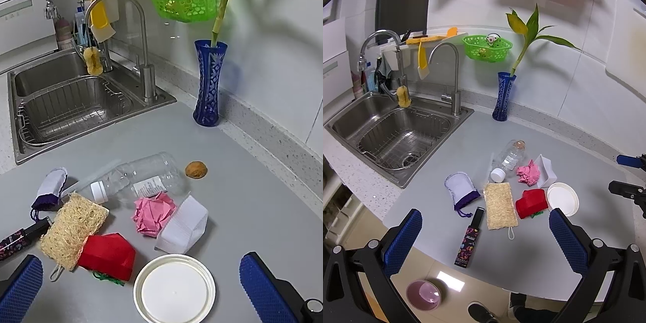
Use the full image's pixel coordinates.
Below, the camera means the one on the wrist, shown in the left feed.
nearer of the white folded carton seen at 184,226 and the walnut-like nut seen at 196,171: white folded carton
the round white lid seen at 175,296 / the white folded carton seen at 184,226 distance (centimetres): 8.7
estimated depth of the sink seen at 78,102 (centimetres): 75.6
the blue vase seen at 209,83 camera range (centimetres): 40.2
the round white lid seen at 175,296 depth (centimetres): 26.1
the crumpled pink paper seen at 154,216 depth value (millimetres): 306
